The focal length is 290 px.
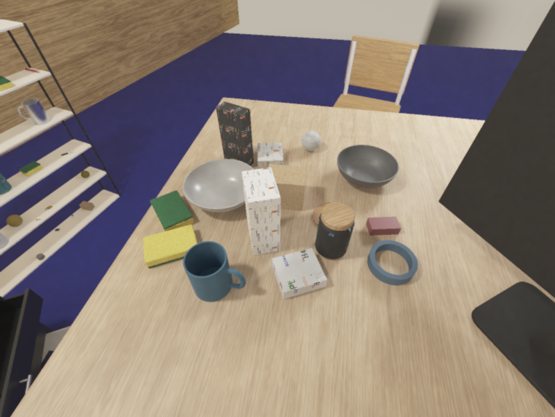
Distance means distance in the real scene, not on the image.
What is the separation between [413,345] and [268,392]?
0.265 meters

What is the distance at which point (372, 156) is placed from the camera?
0.836 meters

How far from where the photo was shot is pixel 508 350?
494 millimetres

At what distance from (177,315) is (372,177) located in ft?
1.976

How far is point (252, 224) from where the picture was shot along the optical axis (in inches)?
22.10

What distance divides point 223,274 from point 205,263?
0.087m

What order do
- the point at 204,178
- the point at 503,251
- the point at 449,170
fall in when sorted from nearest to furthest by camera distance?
the point at 503,251 → the point at 204,178 → the point at 449,170

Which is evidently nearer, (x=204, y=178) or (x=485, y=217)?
(x=485, y=217)

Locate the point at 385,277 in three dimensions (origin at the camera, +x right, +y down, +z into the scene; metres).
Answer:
(0.217, 0.139, 0.580)

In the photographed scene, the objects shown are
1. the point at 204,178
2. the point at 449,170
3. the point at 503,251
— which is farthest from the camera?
the point at 449,170

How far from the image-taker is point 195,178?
29.95 inches

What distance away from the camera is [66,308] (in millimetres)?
1508

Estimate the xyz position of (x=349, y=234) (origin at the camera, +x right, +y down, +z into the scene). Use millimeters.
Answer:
(143, 52, 574)

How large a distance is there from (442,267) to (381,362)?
0.255m

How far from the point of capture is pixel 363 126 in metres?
0.999

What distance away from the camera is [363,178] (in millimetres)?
808

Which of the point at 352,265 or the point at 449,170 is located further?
the point at 449,170

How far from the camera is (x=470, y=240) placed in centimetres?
66.7

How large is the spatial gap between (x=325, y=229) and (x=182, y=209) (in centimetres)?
35.2

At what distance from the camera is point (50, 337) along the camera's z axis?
1.349 meters

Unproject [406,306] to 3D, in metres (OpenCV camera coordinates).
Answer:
(0.249, 0.190, 0.557)

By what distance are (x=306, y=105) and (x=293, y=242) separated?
646 mm
